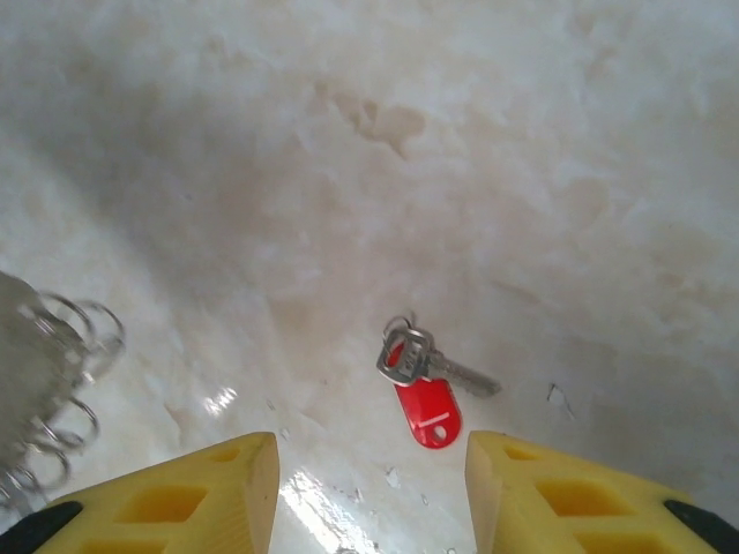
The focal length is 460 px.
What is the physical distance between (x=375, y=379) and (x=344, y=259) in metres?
0.062

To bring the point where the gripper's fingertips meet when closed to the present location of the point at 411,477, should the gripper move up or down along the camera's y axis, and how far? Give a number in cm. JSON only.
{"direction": "down", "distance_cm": 4.9}

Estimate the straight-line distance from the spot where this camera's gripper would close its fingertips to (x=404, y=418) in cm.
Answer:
11.4

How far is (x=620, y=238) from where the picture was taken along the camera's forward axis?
0.196 meters

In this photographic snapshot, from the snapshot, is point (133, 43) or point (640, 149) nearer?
point (640, 149)

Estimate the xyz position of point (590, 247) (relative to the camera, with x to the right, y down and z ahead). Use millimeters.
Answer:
(97, -15, 199)

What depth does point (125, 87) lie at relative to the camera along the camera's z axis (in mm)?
317

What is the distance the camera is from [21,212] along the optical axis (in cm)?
31.4

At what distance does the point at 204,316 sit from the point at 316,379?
0.075 m

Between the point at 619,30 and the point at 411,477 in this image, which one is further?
the point at 619,30

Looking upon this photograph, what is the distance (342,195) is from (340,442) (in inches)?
4.91

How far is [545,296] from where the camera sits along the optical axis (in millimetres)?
199

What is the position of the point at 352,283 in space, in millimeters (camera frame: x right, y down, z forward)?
(-8, 1, 227)

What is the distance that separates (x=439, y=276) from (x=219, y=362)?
0.400ft

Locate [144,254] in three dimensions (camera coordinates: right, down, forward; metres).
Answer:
(-0.135, -0.016, 0.271)

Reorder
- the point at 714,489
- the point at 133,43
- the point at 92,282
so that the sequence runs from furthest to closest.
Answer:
the point at 133,43 → the point at 92,282 → the point at 714,489

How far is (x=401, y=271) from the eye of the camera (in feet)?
0.727

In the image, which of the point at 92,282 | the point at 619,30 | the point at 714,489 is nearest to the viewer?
the point at 714,489

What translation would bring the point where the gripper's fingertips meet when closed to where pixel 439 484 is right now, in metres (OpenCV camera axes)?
(0.029, 0.050, 0.098)

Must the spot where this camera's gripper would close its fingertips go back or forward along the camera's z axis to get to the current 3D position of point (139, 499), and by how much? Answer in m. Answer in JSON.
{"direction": "back", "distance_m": 0.024}

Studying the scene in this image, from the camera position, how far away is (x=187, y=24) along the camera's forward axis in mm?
316

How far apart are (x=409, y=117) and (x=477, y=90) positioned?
0.123 feet

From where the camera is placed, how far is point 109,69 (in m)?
0.327

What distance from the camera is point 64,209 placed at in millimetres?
302

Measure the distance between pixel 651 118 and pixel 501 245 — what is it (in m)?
0.090

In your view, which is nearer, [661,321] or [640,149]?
[661,321]

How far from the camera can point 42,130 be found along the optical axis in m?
0.331
